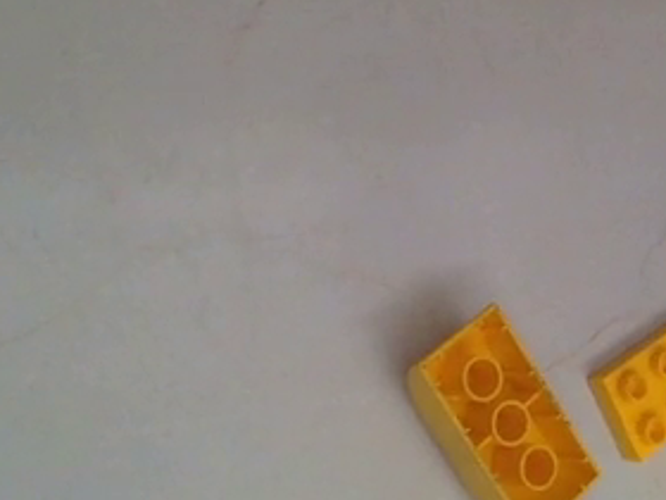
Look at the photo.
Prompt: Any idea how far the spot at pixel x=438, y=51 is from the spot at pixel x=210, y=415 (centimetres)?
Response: 13.4 centimetres

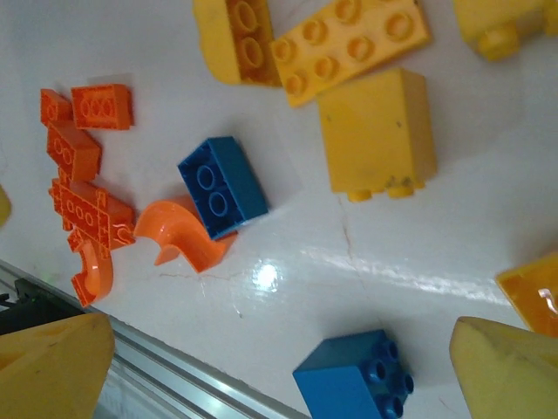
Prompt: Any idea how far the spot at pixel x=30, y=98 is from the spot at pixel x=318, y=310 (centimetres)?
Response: 36.4 centimetres

